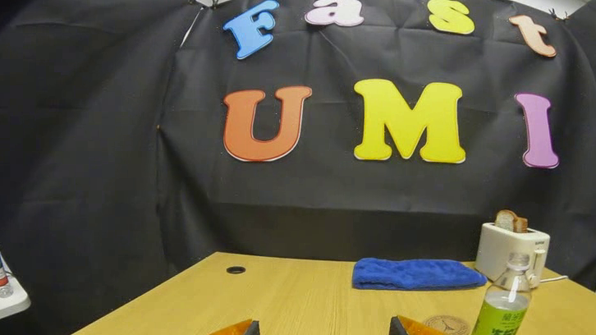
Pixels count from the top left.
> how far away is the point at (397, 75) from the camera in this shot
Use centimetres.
roughly 73.3cm
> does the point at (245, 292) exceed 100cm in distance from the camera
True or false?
false
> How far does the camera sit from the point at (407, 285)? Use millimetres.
roughly 479mm
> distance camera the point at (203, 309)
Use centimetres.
roughly 40.3cm
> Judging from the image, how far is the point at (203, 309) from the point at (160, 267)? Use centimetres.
roughly 47.6cm
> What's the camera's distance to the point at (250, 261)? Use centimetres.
roughly 70.3cm
